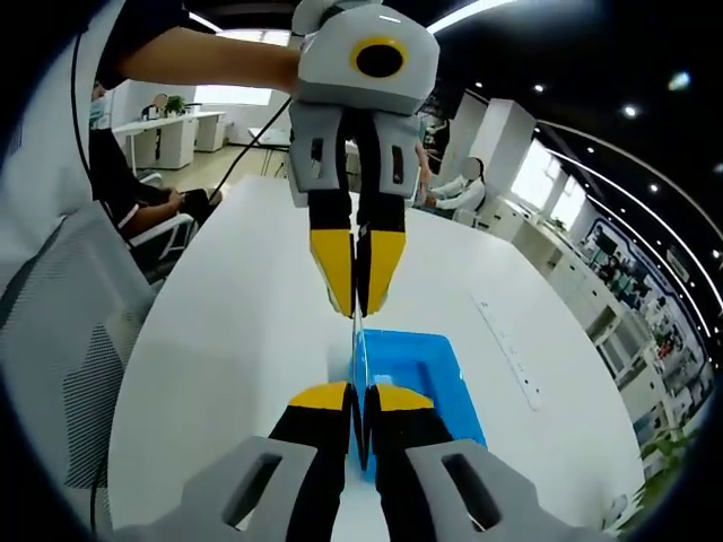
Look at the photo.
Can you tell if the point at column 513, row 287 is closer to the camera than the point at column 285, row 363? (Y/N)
N
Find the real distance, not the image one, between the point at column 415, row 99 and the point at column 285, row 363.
Around 27.0 cm
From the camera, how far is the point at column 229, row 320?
Around 26.1 cm
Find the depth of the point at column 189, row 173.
Around 226.8 cm
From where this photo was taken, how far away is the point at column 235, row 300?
Around 28.6 cm
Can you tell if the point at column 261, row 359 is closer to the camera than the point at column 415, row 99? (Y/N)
N
